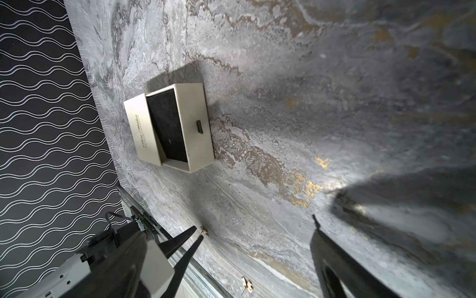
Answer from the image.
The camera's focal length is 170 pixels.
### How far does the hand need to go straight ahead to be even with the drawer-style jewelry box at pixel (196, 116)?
9.0 cm

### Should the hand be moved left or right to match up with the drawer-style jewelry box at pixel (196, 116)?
Left

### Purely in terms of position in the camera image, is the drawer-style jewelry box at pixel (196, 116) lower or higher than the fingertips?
Higher

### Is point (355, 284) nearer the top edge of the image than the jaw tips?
No

